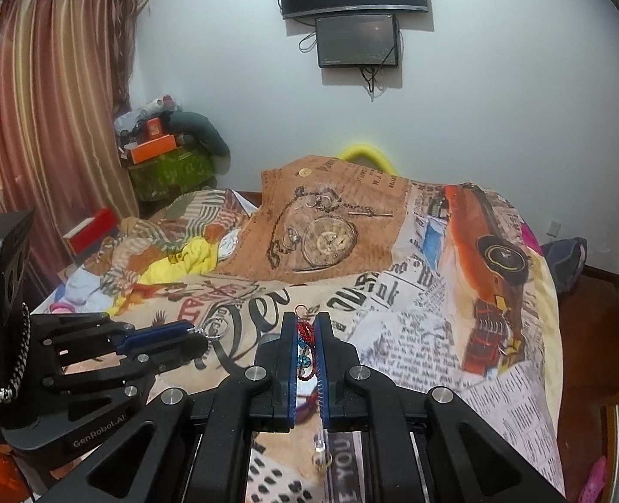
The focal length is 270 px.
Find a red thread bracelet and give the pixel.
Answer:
[305,337]

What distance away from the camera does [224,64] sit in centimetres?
128.9

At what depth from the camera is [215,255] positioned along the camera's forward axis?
0.688 metres

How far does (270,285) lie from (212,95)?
1521 millimetres

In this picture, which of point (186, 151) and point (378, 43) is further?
point (186, 151)

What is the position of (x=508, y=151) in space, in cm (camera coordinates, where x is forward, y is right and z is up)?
(101.8, 102.8, 51.5)

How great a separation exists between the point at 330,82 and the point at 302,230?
102.2cm

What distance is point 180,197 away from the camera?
116.7cm

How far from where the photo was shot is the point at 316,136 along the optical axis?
139.9 centimetres

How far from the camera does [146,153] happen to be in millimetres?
1254

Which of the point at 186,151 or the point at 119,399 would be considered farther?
the point at 186,151

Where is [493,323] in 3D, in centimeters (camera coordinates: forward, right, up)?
(31.9, 27.6, -10.6)

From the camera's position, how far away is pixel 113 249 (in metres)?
0.792

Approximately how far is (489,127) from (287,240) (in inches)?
46.69

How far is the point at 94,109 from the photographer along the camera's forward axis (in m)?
1.164

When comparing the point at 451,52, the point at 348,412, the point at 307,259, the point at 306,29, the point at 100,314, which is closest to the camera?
the point at 348,412

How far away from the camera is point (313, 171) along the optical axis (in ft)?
2.286

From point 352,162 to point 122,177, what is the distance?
1511 mm
